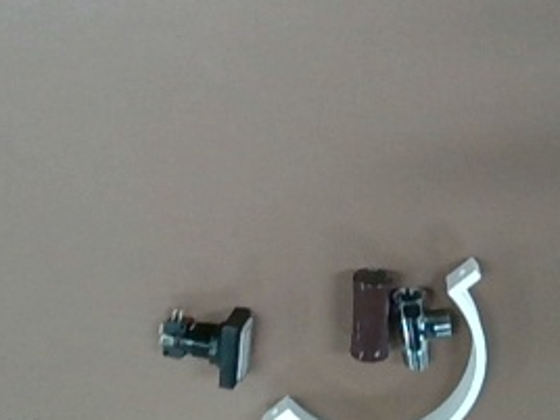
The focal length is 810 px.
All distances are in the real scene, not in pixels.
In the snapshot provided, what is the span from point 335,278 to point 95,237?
175 mm

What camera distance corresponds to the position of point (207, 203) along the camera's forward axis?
0.578 m

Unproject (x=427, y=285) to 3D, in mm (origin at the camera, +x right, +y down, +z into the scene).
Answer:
(107, 54, 586)

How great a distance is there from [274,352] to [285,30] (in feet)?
0.779

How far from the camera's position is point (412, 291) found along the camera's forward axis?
57.8 centimetres

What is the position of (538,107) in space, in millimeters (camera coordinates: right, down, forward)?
(177, -70, 541)

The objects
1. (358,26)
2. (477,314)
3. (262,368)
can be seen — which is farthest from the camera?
(262,368)

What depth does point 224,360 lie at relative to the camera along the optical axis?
583mm

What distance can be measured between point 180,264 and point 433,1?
257mm

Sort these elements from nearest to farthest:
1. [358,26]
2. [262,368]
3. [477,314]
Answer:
[358,26] < [477,314] < [262,368]

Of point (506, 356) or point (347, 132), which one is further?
point (506, 356)

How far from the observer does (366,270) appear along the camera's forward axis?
22.88 inches

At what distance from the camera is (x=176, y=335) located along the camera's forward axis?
0.595 meters

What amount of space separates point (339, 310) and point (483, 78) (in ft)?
0.645

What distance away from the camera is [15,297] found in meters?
0.610

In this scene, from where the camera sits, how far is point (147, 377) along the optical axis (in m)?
0.624

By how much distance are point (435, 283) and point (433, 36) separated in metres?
0.178

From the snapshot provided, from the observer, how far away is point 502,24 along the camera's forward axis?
1.720ft

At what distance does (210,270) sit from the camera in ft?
1.948

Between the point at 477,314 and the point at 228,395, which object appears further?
the point at 228,395

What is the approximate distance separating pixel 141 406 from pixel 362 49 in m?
0.318

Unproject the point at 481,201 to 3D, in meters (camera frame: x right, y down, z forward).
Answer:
(0.142, -0.006, 0.564)

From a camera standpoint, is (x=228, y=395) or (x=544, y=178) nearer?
(x=544, y=178)
